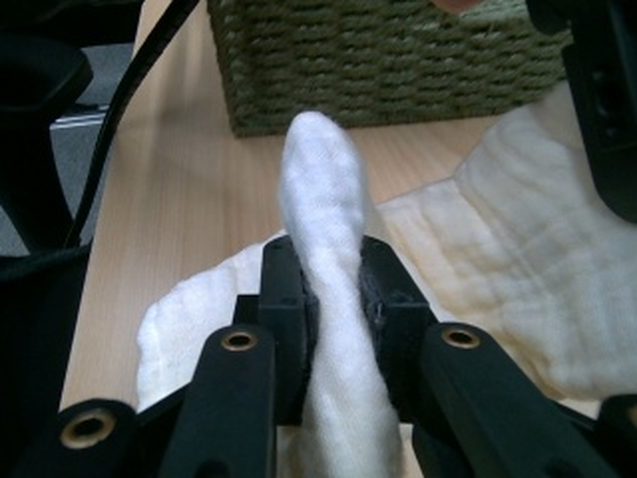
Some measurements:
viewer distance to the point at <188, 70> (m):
0.360
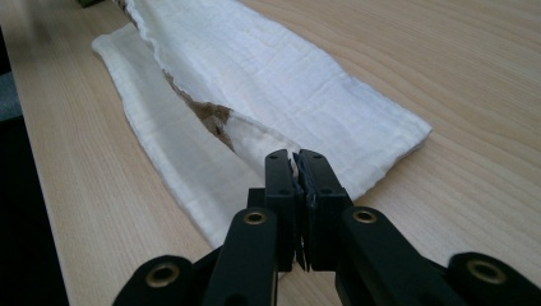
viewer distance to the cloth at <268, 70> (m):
0.220
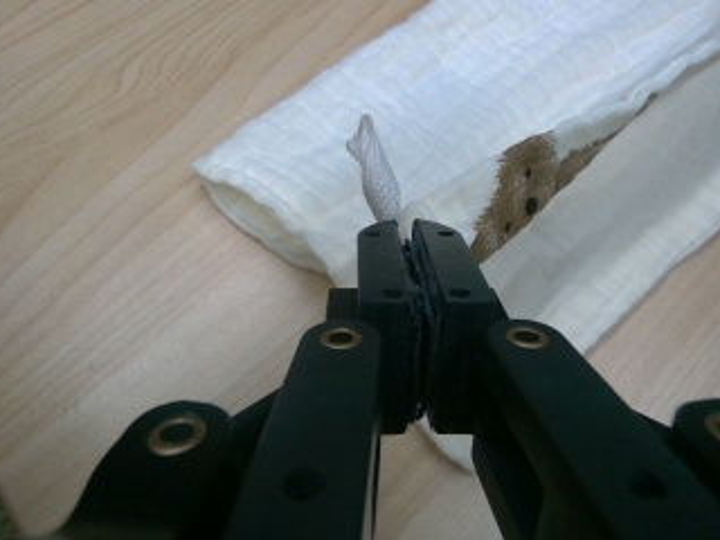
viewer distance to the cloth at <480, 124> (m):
0.194
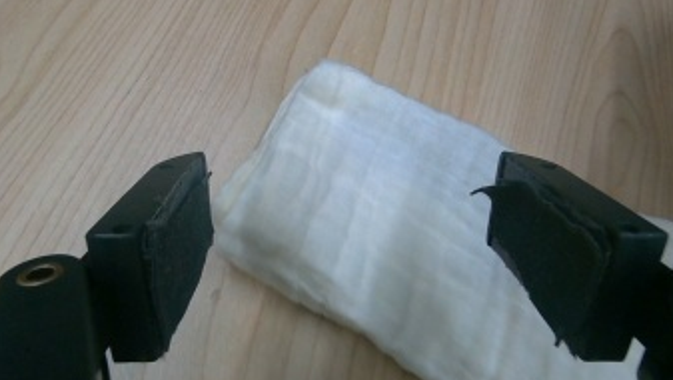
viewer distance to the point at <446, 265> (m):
0.140
